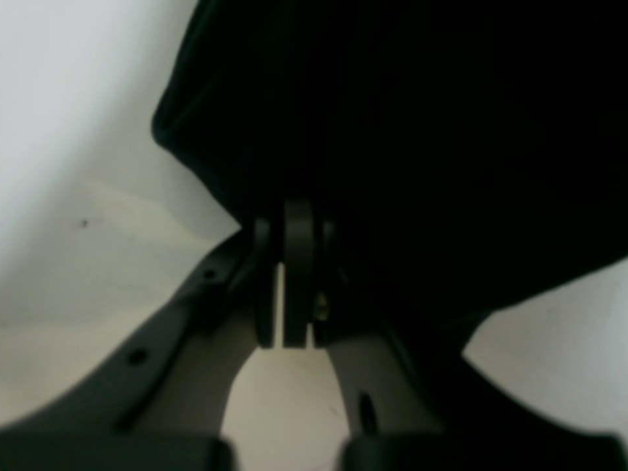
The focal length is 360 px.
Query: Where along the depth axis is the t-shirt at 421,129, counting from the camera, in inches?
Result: 4.8 inches
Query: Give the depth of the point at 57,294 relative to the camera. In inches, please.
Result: 4.9 inches
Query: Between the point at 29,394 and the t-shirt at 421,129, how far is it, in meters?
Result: 0.175 meters
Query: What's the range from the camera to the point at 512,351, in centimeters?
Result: 13.8 centimeters
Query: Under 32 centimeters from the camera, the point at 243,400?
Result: yes
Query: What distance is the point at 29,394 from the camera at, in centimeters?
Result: 12.9 centimeters
